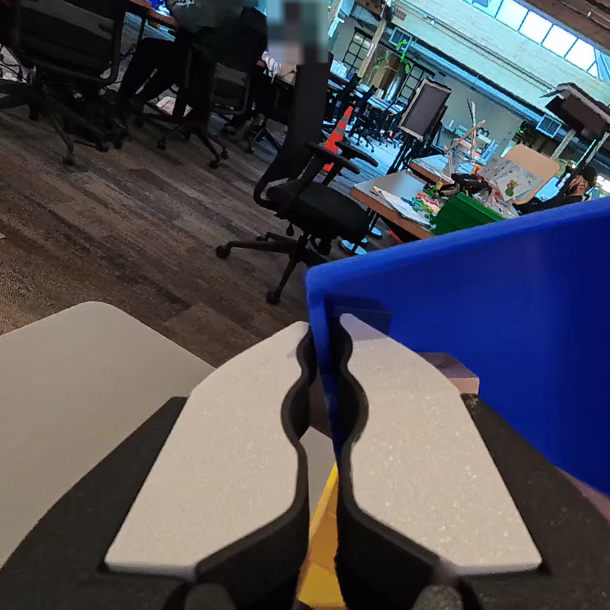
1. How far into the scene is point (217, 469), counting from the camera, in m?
0.08
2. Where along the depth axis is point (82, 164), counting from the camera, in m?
2.48
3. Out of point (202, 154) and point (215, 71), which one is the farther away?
point (202, 154)
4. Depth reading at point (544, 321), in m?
0.22
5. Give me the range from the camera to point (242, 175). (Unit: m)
3.65
